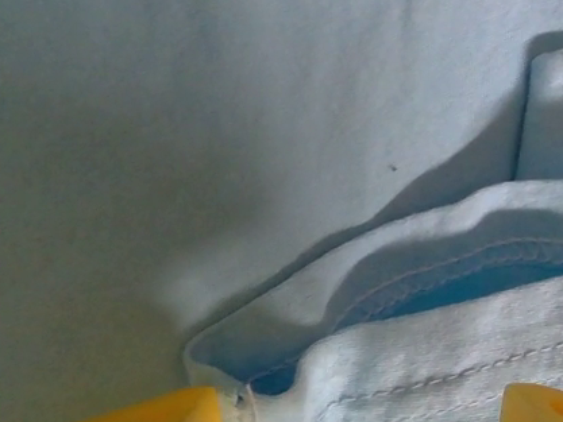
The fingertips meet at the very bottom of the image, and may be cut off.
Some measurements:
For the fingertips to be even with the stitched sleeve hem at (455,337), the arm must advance 2 centimetres.
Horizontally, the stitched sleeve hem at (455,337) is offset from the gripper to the right.
